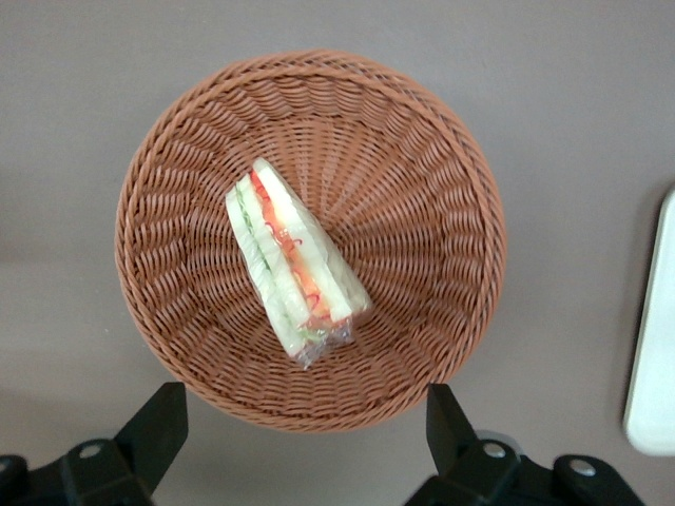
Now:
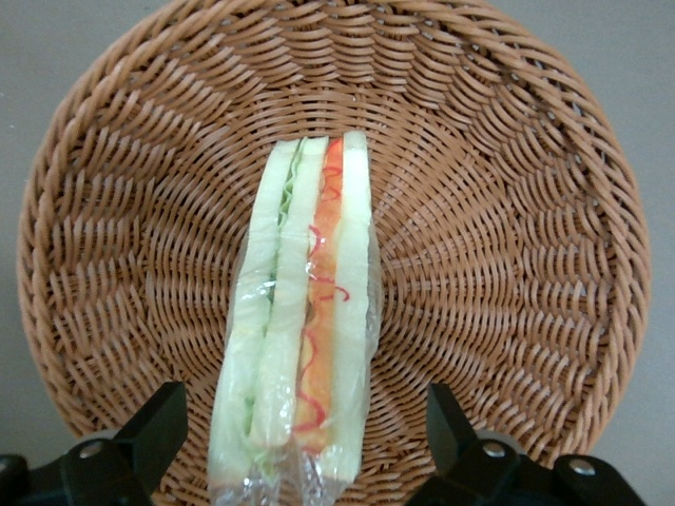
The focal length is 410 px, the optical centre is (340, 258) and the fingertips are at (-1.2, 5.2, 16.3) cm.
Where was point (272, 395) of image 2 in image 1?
[293, 305]
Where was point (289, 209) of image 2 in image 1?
[251, 222]
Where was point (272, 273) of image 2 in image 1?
[261, 256]
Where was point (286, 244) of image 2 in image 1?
[259, 239]
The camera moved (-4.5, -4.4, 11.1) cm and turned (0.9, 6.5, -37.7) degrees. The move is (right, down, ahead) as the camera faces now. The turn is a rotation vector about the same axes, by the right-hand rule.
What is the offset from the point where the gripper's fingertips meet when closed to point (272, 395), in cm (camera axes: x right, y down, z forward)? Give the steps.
In image 1: (293, 305)
Lens distortion: small
Corrected for the turn = (293, 305) rotated by (-0.9, -6.5, 37.7) degrees = (227, 258)
Parallax in y = 258 - 395 = -137 px
Pixels from centre = 258 - 258 = 0 px
Depth = (focal length × move down - pixels from centre × move ahead) / parallax = (410 × (-4.4) - 0 × 11.1) / (-137) = (-1804 - 0) / (-137) = -1804 / (-137) = 13.2 cm
Right of the camera = (x - centre x) × depth / focal length = (272 - 340) × 13.2 / 410 = -2.2 cm
Down from the camera = (y - centre y) × depth / focal length = (395 - 258) × 13.2 / 410 = 4.4 cm
From the fingertips = (right, down, depth) - fingertips = (-2.2, 4.4, 13.2) - (-1.2, 5.2, 16.3) = (-1.0, -0.8, -3.1) cm
Is that point where the fingertips would close? maybe
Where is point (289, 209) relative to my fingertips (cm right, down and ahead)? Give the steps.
In image 1: (251, 222)
Lens distortion: small
Corrected for the turn = (251, 222) rotated by (-0.9, -6.5, 37.7) degrees = (245, 164)
Parallax in y = 164 - 209 = -45 px
Pixels from centre = 164 - 258 = -94 px
Depth = (focal length × move down - pixels from centre × move ahead) / parallax = (410 × (-4.4) - (-94) × 11.1) / (-45) = (-1804 - (-1043.4)) / (-45) = -760.6 / (-45) = 16.9 cm
Right of the camera = (x - centre x) × depth / focal length = (289 - 340) × 16.9 / 410 = -2.1 cm
Down from the camera = (y - centre y) × depth / focal length = (209 - 258) × 16.9 / 410 = -2.0 cm
From the fingertips = (right, down, depth) - fingertips = (-2.1, -2.0, 16.9) - (-1.2, 5.2, 16.3) = (-0.9, -7.2, 0.6) cm
Is that point where the fingertips would close? no
